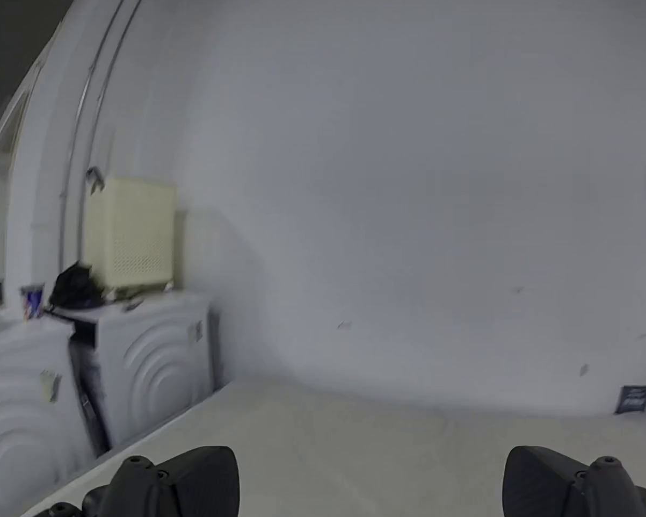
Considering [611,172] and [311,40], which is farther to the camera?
[311,40]

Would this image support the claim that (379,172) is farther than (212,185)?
No

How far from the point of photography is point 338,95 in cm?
121.3

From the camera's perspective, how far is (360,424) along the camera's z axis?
86.6 cm

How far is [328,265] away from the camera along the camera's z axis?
1216 millimetres

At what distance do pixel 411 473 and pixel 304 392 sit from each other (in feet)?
1.90

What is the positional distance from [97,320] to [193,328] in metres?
0.45

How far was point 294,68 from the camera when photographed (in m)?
1.29

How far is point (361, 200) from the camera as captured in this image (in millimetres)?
1171

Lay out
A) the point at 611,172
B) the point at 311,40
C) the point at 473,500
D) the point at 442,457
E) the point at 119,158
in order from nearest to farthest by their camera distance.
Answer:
the point at 473,500 → the point at 442,457 → the point at 611,172 → the point at 311,40 → the point at 119,158

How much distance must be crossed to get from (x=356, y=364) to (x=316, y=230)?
0.56 m

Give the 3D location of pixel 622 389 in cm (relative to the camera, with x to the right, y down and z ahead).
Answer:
(119.9, 48.0, 73.6)

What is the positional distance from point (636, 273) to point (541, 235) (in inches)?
17.95

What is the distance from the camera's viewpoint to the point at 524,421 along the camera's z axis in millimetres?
808

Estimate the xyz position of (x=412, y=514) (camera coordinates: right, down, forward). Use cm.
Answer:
(17.3, 53.0, 46.5)

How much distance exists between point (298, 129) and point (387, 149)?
0.40 m

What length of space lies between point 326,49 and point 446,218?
959 mm

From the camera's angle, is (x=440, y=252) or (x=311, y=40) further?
(x=311, y=40)

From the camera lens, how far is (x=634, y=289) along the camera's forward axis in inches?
29.59

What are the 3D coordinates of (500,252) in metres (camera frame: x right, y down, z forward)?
(0.630, -0.040, 0.973)

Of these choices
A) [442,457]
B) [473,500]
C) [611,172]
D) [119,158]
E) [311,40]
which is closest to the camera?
[473,500]

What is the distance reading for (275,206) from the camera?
4.307 ft

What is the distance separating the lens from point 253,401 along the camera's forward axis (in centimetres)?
99.8
